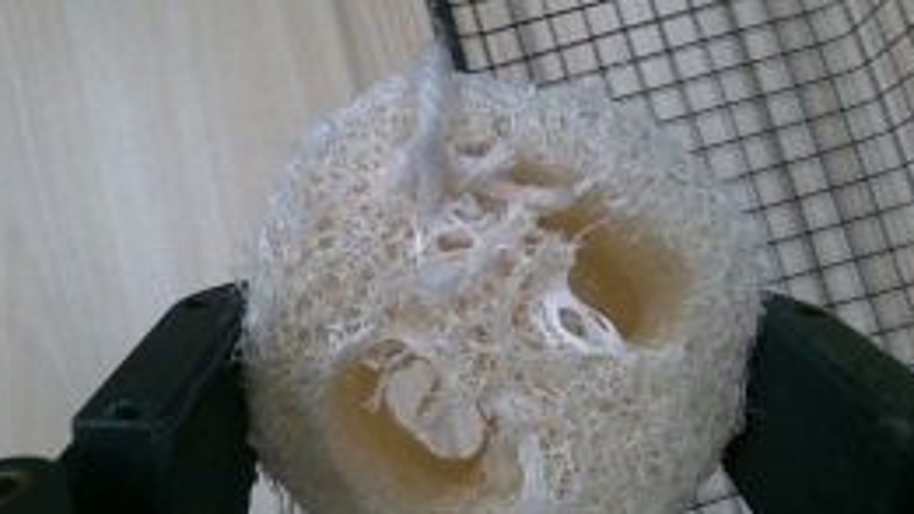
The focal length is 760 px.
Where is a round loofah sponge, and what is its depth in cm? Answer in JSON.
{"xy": [506, 274], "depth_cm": 7.5}
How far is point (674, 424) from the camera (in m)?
0.077
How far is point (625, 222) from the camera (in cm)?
7.8
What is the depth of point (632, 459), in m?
0.076
